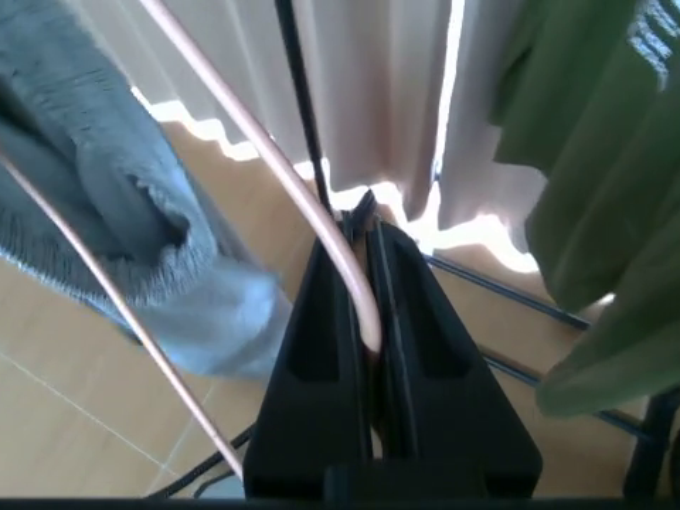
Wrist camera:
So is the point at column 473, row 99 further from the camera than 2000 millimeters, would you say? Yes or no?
No
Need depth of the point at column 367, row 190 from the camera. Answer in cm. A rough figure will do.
Around 114 centimeters.
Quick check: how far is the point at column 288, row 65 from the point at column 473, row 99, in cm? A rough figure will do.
Best guess: 36 centimeters.
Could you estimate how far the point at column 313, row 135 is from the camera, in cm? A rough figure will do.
104 centimeters, roughly.
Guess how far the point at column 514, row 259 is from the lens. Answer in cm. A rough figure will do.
Depth: 105 centimeters.
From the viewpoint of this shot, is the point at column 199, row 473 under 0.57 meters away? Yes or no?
No
